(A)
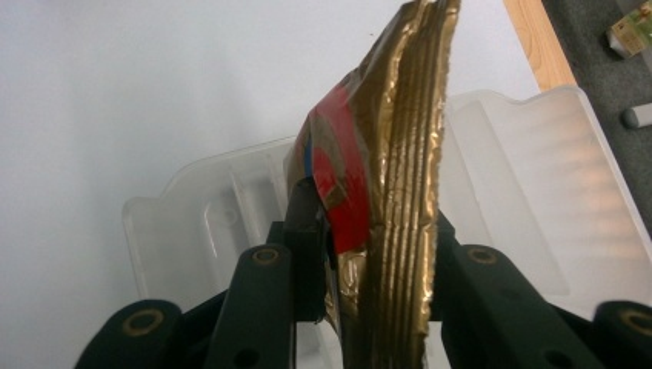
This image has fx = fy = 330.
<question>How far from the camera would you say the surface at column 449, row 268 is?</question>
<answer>~75 millimetres.</answer>
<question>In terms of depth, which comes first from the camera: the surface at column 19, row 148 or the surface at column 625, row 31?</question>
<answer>The surface at column 19, row 148.</answer>
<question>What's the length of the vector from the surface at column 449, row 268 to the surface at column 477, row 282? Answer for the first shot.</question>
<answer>~9 millimetres.</answer>
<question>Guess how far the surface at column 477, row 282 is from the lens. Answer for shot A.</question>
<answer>~66 millimetres.</answer>
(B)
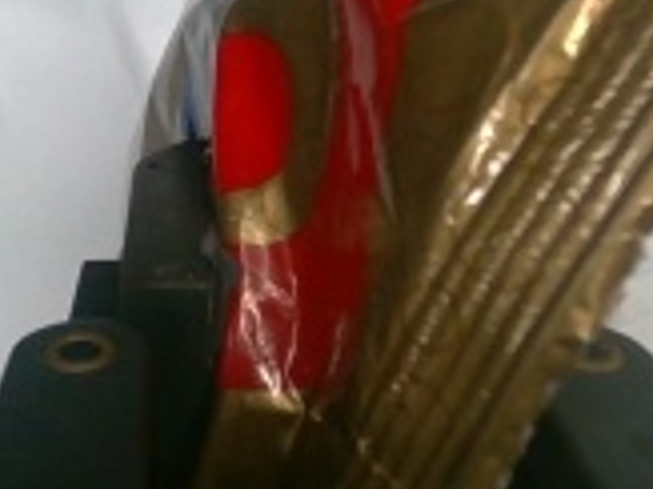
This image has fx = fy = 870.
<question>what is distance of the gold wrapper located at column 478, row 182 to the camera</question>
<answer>~61 millimetres.</answer>
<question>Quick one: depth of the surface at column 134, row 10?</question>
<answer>~290 millimetres.</answer>
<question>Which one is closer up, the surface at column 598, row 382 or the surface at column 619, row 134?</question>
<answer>The surface at column 619, row 134.</answer>
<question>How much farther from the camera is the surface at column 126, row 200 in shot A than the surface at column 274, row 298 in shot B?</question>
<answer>147 millimetres.</answer>
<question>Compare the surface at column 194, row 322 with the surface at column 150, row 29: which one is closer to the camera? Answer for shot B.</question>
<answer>The surface at column 194, row 322.</answer>
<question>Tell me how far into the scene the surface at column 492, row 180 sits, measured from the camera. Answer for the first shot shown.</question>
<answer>~241 millimetres.</answer>
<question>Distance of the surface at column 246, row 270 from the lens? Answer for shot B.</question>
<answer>~73 millimetres.</answer>
